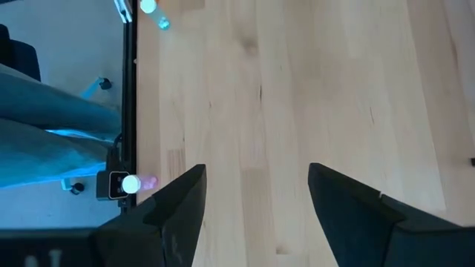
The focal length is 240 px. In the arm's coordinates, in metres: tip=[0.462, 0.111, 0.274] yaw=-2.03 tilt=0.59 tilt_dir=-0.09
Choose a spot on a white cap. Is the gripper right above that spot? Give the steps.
White cap: pixel (130, 182)
Spot straight below the gripper: (286, 176)
Offset right in the image ≈ -0.229 m
Offset up in the image ≈ -0.009 m
Image right, in the arm's axes = (cos(yaw), sin(yaw)) = (cos(-2.03), sin(-2.03)) = (-0.443, -0.896)
Image up, in the arm's axes = (-sin(yaw), cos(yaw)) = (0.896, -0.443)
Move = offset right × image right + offset up × image up = -0.229 × (-0.443, -0.896) + (-0.009) × (0.896, -0.443) = (0.093, 0.209) m
New position = tip + move = (0.462, 0.111) + (0.093, 0.209) = (0.555, 0.320) m
Length of the move = √(0.093² + 0.209²) = 0.229 m
Lined up (within 0.02 m)? 0.229 ≥ 0.02, so no
